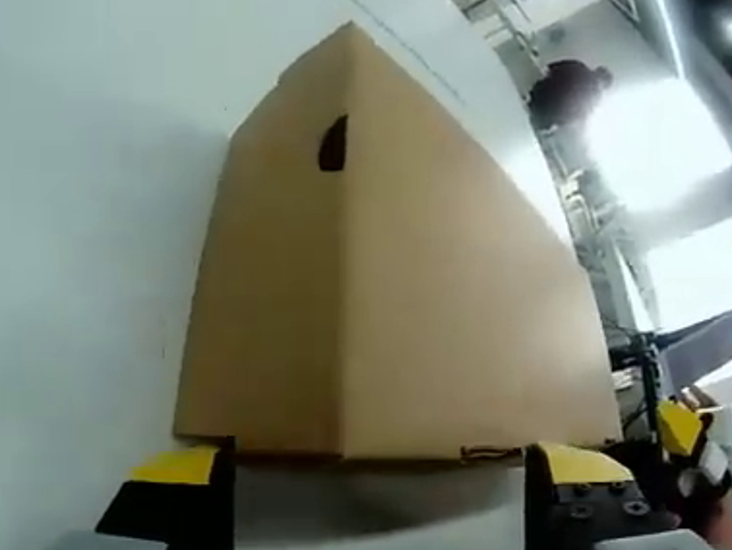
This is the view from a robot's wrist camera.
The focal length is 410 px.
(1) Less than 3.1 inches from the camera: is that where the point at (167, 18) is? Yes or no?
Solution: No
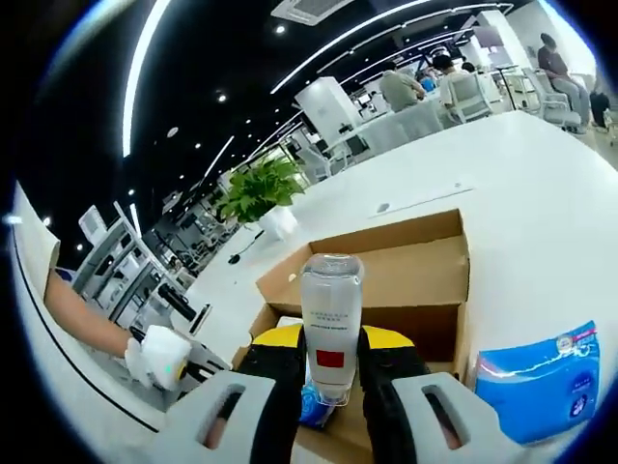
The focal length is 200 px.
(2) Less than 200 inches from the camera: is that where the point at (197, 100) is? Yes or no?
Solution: Yes
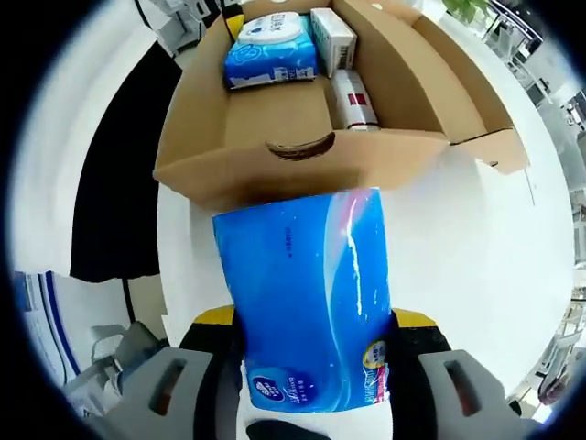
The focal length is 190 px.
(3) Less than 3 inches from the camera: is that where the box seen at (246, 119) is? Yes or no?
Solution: No
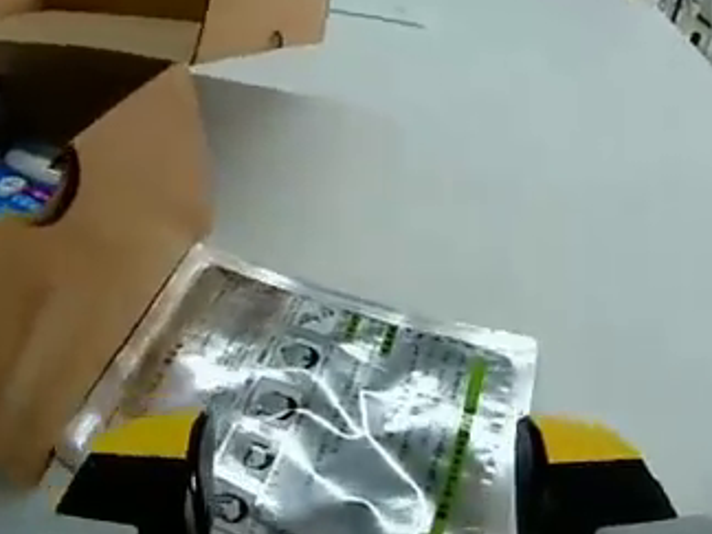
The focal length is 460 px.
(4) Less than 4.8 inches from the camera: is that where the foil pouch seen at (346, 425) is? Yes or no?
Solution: No
